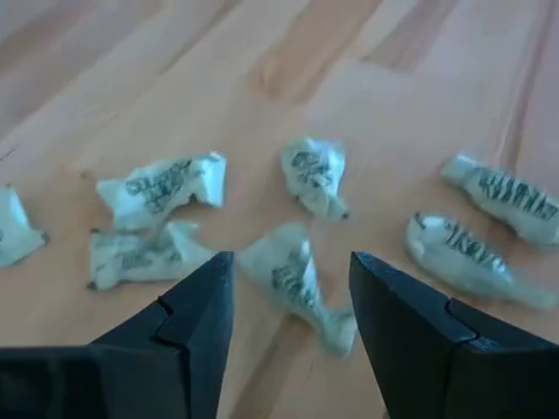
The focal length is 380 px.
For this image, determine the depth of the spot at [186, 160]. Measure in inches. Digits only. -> 6.8
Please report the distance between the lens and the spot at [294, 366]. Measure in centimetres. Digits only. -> 13.1
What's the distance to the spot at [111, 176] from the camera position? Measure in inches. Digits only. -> 7.0
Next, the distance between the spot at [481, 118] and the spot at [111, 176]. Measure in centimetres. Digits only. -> 18.4
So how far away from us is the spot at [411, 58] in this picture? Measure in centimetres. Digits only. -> 21.8
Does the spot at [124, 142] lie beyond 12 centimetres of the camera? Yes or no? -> Yes
